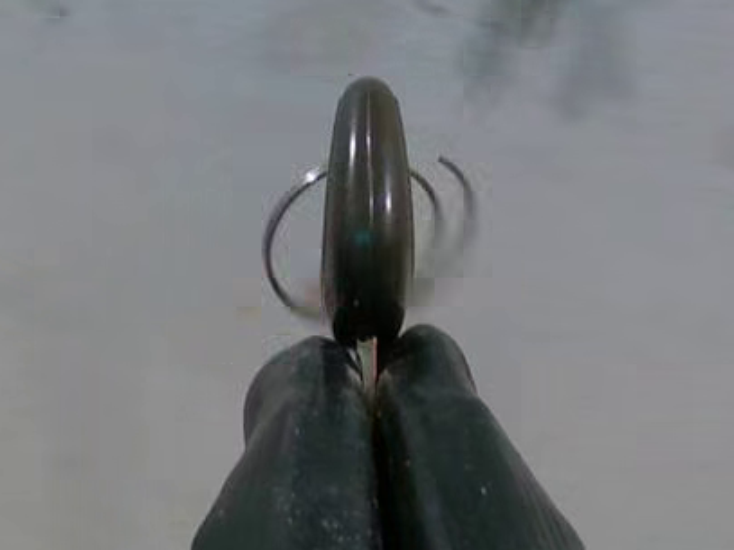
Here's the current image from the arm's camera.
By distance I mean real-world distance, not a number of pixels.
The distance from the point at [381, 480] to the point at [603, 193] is 37.3cm.
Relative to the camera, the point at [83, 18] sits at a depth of 45.7cm.
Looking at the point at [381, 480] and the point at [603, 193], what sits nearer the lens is the point at [381, 480].
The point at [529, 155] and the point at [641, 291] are 10.1cm apart.
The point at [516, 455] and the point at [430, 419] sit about 0.9cm from each other.
